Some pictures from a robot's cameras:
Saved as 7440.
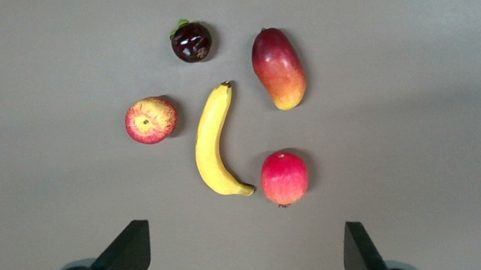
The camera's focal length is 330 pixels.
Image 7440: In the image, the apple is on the left.
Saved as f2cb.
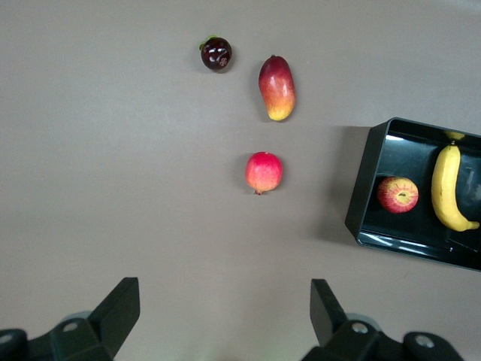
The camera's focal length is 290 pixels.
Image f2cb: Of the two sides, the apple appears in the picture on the right.
